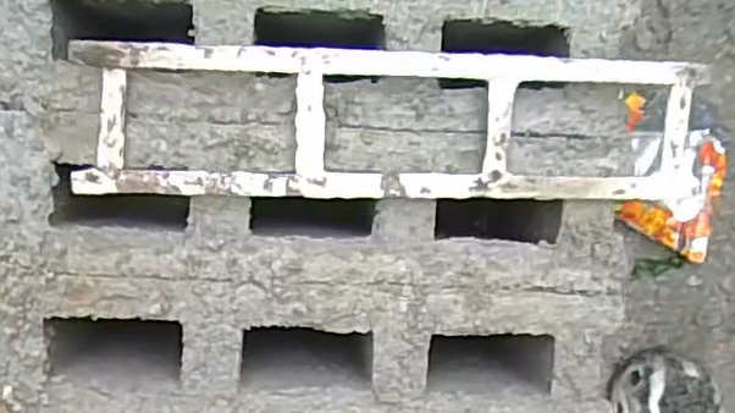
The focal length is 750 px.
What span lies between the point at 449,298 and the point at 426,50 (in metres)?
0.155

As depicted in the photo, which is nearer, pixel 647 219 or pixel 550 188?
pixel 550 188

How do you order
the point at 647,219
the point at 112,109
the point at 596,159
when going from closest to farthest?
the point at 112,109 < the point at 596,159 < the point at 647,219

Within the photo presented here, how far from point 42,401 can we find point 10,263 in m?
0.085

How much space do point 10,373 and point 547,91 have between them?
368mm

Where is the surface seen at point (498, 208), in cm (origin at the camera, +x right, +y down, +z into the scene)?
(9.9, 0.1, 56.8)

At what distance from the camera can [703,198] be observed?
73.5cm

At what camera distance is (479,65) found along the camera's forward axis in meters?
0.448

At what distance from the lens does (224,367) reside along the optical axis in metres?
0.461

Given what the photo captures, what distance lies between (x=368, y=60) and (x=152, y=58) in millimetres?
124

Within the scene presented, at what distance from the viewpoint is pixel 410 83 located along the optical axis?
1.528 feet

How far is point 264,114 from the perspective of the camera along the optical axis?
1.498ft

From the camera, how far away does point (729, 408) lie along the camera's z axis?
2.543 ft

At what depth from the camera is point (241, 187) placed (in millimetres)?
445

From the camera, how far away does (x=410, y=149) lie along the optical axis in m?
0.467

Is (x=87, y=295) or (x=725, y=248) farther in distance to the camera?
(x=725, y=248)

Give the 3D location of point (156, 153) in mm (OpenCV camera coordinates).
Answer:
(-126, -32, 451)

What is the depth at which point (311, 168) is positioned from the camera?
0.448m

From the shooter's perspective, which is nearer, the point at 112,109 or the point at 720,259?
the point at 112,109

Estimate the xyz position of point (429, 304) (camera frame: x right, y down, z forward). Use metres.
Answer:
(0.039, 0.061, 0.472)

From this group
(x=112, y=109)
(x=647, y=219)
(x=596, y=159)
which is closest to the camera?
(x=112, y=109)

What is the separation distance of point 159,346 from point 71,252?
100 mm

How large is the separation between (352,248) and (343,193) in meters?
0.039
